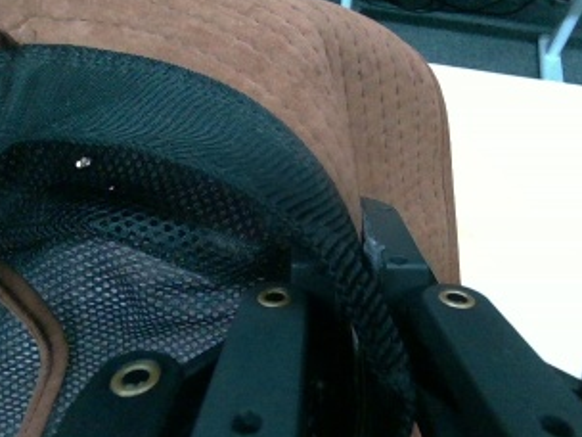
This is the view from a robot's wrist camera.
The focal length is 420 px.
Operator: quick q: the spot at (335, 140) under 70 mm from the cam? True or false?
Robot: false
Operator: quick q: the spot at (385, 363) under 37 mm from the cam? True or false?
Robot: false
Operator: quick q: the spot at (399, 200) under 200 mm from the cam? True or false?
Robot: true
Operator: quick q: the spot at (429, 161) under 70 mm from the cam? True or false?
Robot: false
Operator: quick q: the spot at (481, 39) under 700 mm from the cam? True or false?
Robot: false
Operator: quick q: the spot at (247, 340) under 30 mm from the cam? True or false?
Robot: false
